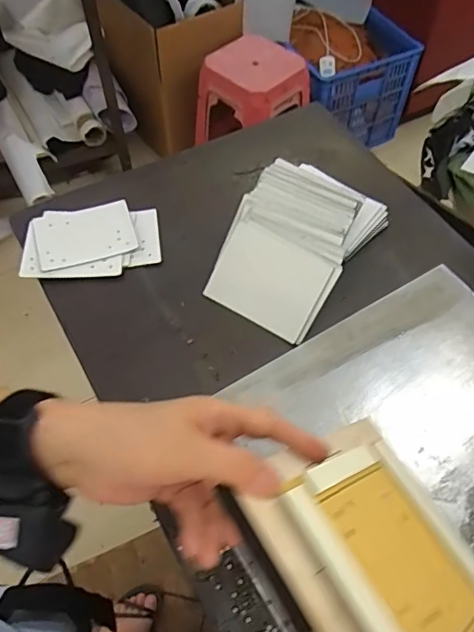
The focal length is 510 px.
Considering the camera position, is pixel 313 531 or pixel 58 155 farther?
pixel 58 155

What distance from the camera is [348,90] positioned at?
1897 millimetres

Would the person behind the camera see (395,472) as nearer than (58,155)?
Yes

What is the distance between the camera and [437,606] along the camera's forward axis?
285mm

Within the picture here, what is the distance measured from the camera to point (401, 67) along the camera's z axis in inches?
75.39

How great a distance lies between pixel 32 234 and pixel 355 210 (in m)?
0.345

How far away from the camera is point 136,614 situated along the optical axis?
111.7 cm

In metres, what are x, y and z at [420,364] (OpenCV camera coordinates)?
(0.164, 0.043, 0.447)

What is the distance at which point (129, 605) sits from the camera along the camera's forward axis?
112.5 cm

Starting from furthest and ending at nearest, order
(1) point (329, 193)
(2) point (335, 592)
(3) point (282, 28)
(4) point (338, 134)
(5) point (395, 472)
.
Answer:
(3) point (282, 28) > (4) point (338, 134) > (1) point (329, 193) > (5) point (395, 472) > (2) point (335, 592)

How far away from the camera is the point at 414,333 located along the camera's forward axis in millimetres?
467

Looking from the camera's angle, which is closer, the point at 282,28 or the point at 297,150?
the point at 297,150

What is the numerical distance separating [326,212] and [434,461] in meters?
0.260

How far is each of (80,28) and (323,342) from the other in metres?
1.842

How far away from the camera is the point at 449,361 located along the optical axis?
17.65 inches

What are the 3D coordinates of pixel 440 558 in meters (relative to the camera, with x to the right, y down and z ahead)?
(0.130, 0.155, 0.317)

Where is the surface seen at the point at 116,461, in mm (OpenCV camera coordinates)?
(-67, 81, 284)

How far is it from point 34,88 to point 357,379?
1.927 m

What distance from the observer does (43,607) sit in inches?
16.77

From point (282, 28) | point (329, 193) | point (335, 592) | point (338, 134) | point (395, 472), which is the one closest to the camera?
point (335, 592)

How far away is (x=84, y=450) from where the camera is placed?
0.284 m

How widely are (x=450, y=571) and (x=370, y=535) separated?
0.063m

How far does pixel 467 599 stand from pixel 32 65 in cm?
213.5
